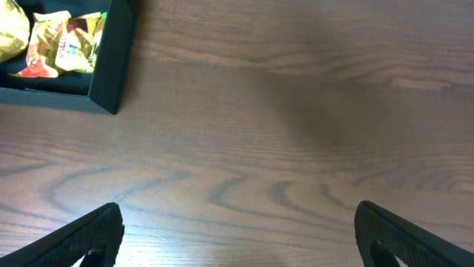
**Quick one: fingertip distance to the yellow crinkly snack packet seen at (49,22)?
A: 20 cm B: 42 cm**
B

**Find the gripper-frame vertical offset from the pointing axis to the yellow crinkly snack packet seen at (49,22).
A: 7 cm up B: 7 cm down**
A

